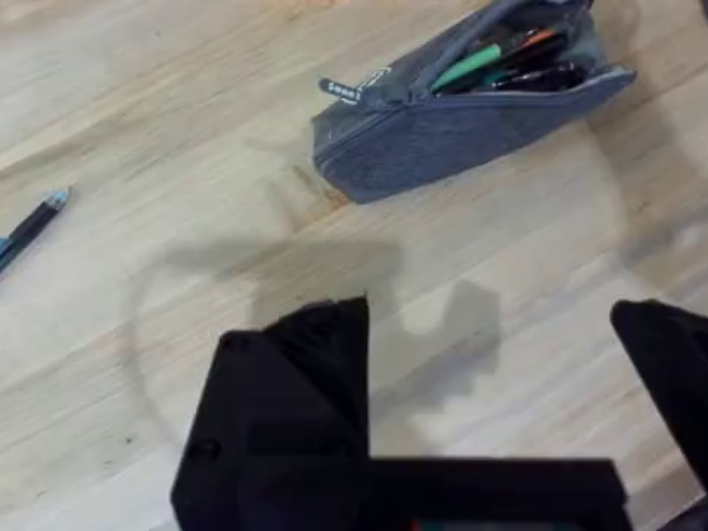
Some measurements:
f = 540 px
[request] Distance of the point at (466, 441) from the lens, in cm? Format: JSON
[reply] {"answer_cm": 41.9}
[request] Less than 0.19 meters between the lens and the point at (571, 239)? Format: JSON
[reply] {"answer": false}
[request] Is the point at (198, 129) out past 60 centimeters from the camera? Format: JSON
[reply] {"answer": false}
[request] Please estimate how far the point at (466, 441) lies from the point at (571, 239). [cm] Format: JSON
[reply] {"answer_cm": 18.5}
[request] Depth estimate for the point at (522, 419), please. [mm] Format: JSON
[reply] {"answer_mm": 425}
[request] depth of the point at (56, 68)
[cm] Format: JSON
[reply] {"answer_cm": 39.5}
